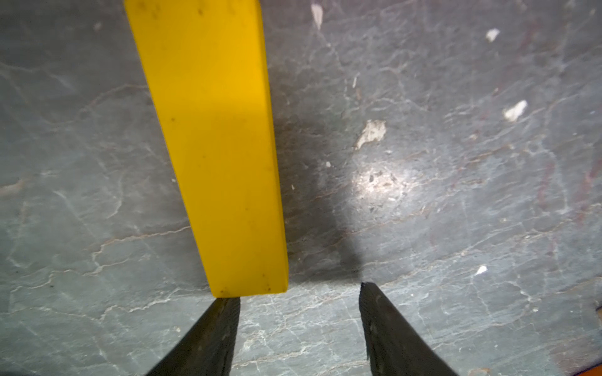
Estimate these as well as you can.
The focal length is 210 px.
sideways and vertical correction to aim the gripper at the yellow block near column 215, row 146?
2.4 centimetres to the left / 6.9 centimetres up
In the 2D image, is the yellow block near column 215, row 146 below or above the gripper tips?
above
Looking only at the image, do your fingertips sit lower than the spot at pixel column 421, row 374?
no
